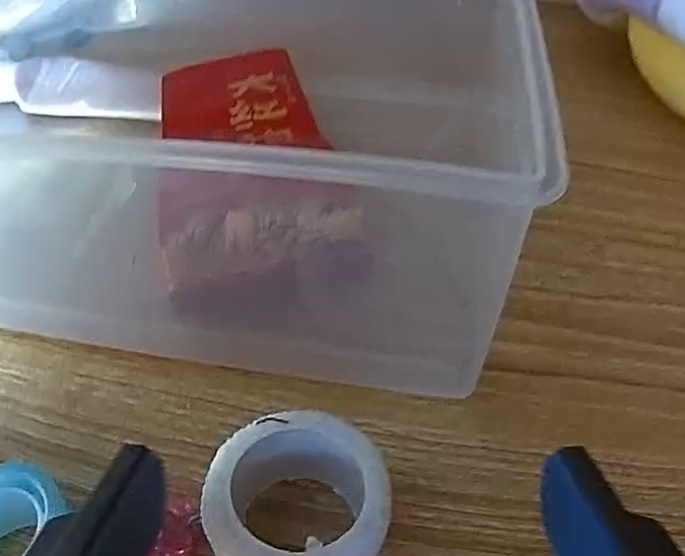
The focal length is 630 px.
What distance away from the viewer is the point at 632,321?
0.17 meters

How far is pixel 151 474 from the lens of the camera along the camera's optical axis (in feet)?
0.33

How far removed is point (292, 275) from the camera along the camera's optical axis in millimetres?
130

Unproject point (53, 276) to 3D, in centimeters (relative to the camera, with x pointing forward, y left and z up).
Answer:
(14.7, 7.3, 0.1)

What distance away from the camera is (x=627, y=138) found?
233mm

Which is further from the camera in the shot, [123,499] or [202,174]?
[202,174]

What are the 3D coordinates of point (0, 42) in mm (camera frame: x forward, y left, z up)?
(271, 175, 122)

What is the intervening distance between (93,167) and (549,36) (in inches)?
10.27

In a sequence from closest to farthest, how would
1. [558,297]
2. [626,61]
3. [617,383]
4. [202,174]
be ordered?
[202,174] < [617,383] < [558,297] < [626,61]

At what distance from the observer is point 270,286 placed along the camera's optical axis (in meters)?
0.13

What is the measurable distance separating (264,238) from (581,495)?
7.5 cm

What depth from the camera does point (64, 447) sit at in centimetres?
15.0

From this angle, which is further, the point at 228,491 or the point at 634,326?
the point at 634,326

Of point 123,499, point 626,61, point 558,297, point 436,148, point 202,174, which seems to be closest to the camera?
point 123,499

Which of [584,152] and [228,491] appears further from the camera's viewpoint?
[584,152]

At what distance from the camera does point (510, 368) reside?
0.535 ft

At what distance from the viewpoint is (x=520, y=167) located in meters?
0.12

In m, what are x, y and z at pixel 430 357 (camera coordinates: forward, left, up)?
(0.145, -0.021, -0.018)

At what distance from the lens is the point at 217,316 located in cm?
14.7

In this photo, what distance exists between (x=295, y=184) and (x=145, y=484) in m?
0.06

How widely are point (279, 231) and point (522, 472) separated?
0.08 meters

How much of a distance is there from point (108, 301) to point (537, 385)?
11.3cm

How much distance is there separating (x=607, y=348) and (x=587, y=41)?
19.8 centimetres
